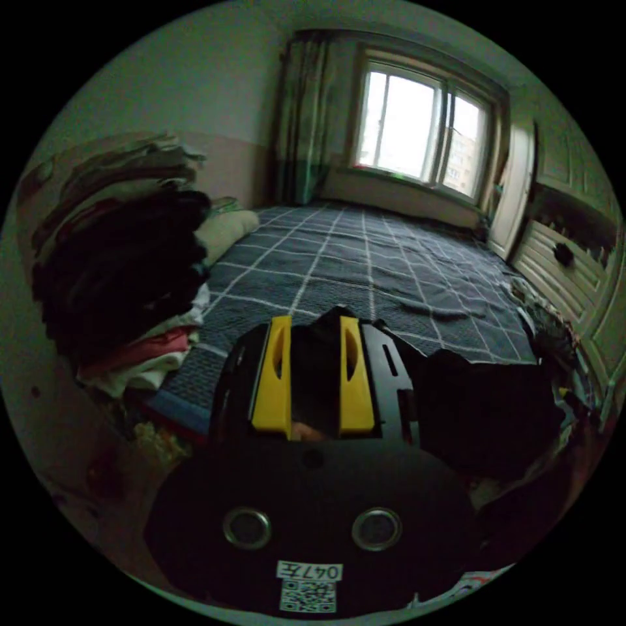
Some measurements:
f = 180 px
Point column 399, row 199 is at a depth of 77 in.
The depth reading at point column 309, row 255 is 32 in.
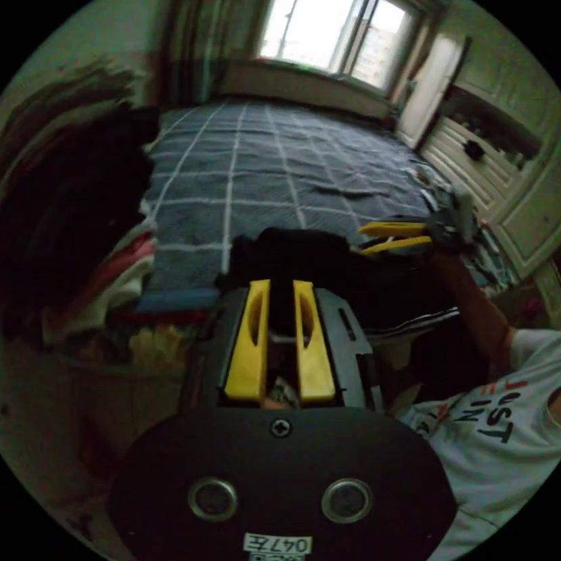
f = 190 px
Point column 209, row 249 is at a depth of 18 in.
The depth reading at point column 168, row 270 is 16 in.
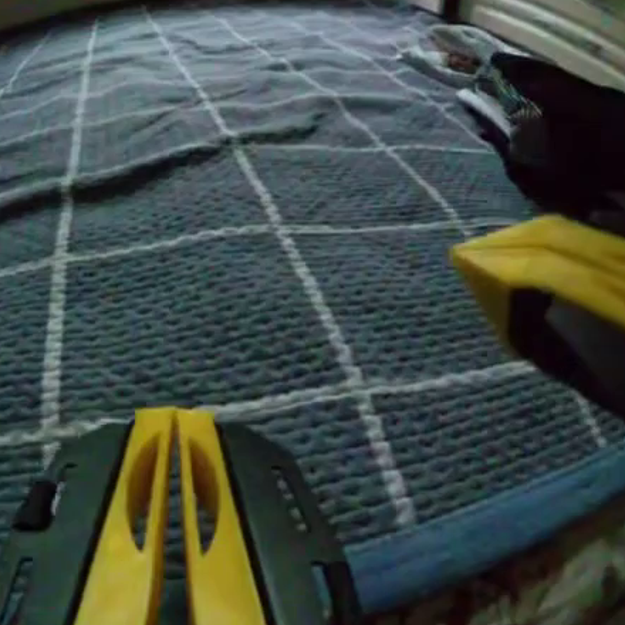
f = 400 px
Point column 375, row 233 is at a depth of 18 in.
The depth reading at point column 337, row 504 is 10 in.
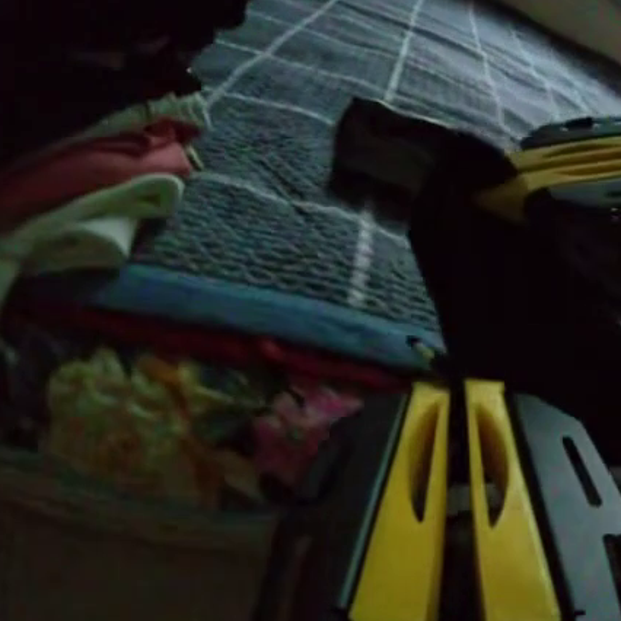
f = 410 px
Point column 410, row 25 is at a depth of 42 in.
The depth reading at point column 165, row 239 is 14 in.
